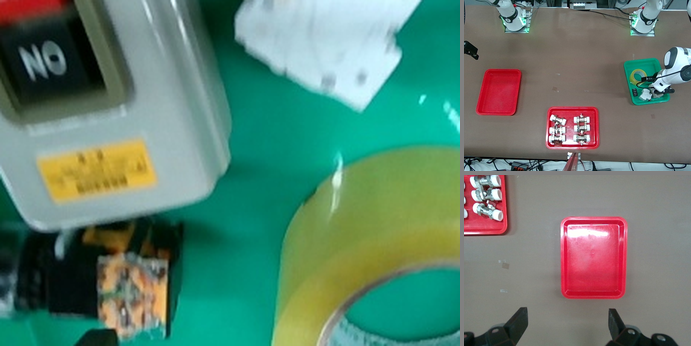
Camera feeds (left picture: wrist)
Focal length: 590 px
Input: How far is the switch box near 48,68 from me, looking through this camera? (Unit: centimetres) Number only.
Output: 15.3
Input: How far is the tape near 439,308 from me, looking through this camera? (Unit: centimetres) Number only.
Output: 24.0
Input: How far is point 399,294 from me, looking through this camera? (Unit: centimetres) Number only.
Output: 23.9
Input: How far is point 369,193 from me, looking through this camera? (Unit: centimetres) Number only.
Output: 19.1
